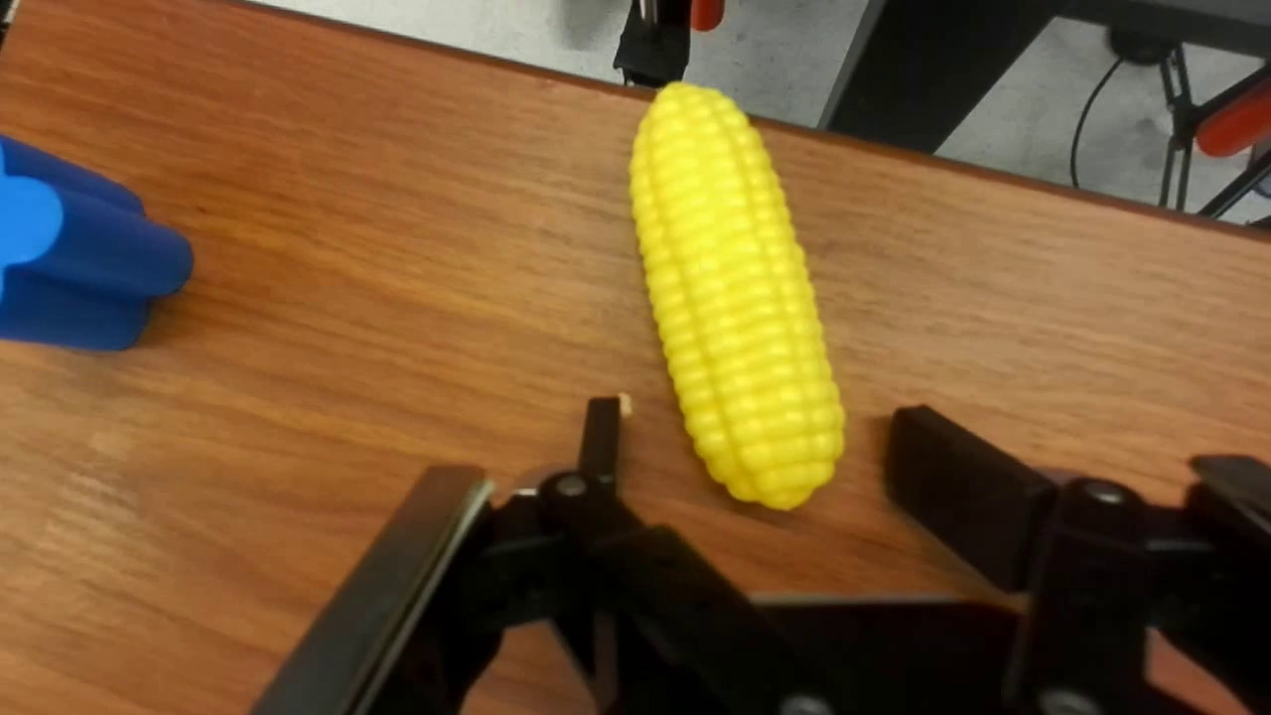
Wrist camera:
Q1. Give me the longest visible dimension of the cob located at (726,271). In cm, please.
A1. 10 cm

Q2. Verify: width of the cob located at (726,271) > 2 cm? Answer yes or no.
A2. Yes

